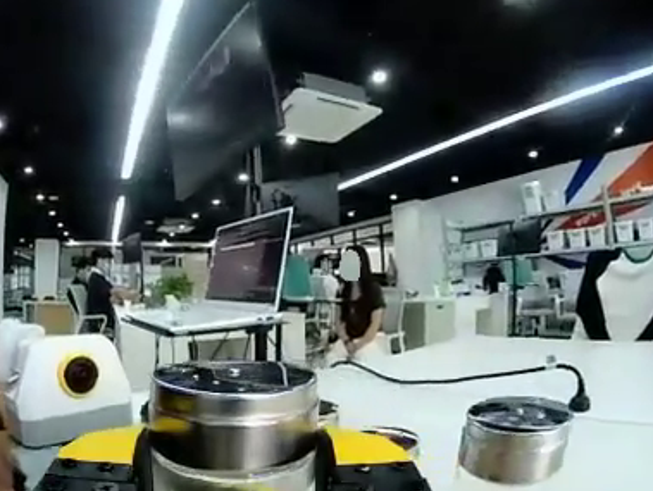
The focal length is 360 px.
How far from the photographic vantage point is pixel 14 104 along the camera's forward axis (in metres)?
2.54

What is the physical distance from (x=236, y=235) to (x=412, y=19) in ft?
8.51

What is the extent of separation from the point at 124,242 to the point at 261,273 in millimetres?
3995

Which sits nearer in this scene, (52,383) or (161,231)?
(52,383)

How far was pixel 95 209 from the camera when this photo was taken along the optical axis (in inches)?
204.44

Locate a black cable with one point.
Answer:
(462,378)

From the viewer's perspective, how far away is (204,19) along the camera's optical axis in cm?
233.4

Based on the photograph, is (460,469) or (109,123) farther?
(109,123)

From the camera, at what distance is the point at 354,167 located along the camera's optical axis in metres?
5.45

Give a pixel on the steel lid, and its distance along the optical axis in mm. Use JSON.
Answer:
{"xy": [235, 419], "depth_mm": 82}

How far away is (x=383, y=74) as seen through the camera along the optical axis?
2.87 metres

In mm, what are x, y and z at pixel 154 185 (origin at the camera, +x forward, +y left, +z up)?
(5232, 2658, 988)

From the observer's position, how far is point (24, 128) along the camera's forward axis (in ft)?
9.84

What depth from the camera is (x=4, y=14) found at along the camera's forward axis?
1.49 metres

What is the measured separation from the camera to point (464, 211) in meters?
5.57

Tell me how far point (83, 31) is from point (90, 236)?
403.3 centimetres

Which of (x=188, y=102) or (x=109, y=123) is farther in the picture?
(x=109, y=123)

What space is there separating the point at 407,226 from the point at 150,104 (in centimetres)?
422.6

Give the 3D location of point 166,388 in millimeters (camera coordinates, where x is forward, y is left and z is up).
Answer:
(87, 42, -39)
